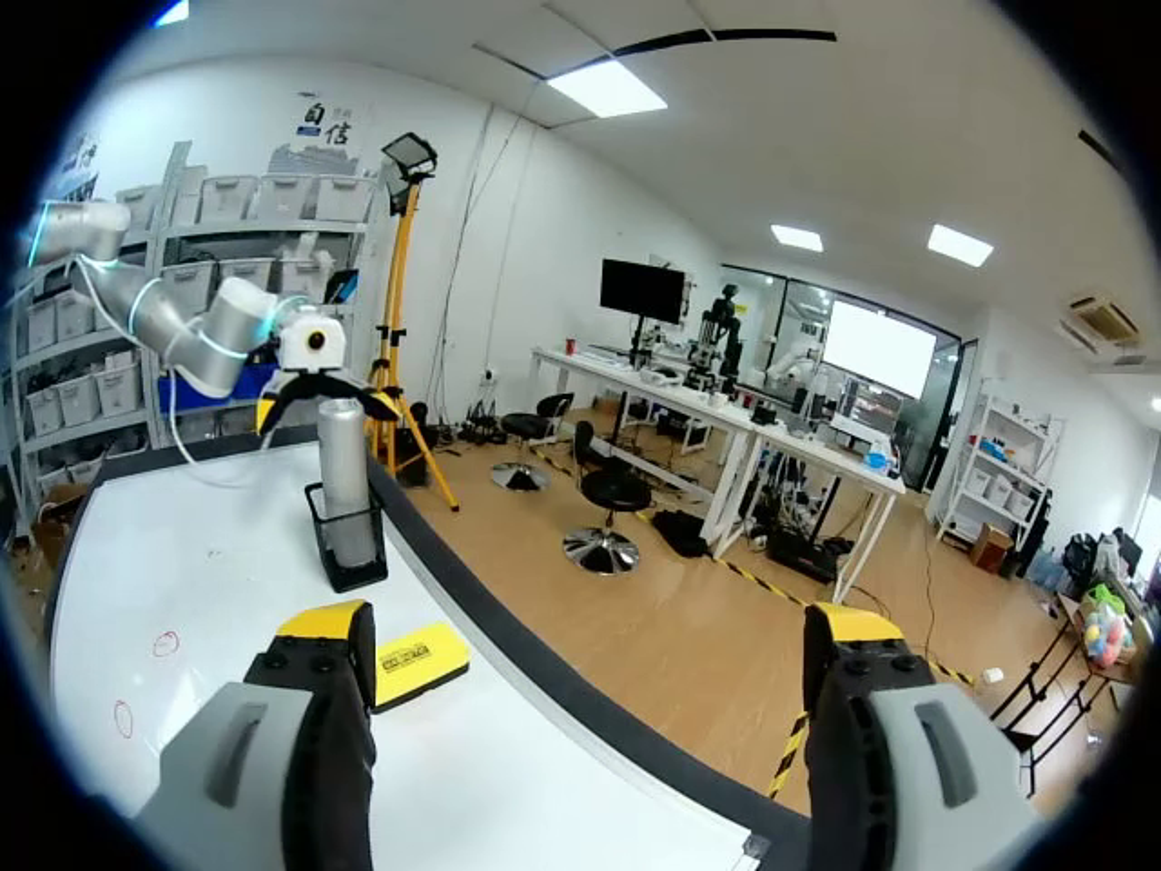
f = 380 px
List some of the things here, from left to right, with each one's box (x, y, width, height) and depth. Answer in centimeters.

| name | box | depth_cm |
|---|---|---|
| black mesh pen holder | [305, 483, 83, 110] | 33.1 |
| white storage bin | [316, 176, 58, 47] | 126.1 |
| silver cylindrical bottle | [317, 399, 60, 169] | 29.9 |
| black stool | [492, 394, 81, 98] | 213.5 |
| black stool | [562, 421, 89, 154] | 177.8 |
| black monitor | [600, 259, 86, 66] | 235.2 |

